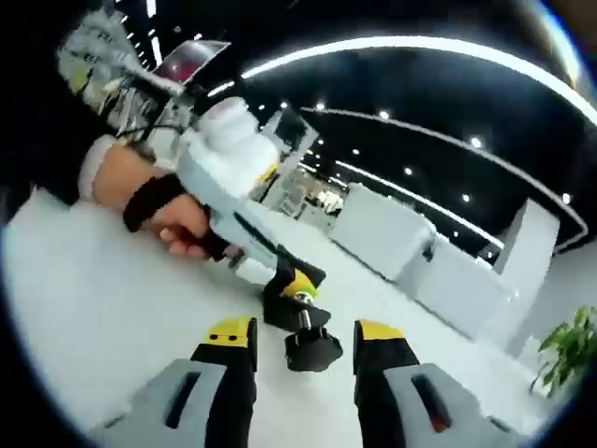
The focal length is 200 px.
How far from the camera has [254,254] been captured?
148 millimetres

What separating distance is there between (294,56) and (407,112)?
2.00m

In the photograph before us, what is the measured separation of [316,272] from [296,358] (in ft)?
0.34

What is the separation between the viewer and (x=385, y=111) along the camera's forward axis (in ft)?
8.92

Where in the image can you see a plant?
(569,350)

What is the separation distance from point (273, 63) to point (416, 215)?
3.60 m

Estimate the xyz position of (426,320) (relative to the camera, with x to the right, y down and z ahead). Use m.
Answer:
(0.336, 0.267, 0.430)

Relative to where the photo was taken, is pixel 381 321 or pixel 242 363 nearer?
pixel 242 363

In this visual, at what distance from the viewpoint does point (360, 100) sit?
2901 millimetres

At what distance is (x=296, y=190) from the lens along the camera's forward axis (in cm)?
326.4

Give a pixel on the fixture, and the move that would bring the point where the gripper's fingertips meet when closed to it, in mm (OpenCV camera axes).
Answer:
(313, 351), offset (-7, 20, -27)

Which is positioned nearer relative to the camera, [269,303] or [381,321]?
[269,303]

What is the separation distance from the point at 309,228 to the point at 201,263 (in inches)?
27.11

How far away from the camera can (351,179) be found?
4701mm

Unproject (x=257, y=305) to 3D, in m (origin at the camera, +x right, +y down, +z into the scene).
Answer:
(-0.046, 0.076, 0.171)

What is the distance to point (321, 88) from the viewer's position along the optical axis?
10.192ft

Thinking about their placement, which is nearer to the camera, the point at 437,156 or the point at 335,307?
the point at 335,307

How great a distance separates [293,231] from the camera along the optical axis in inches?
23.81

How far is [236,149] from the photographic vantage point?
0.12 metres
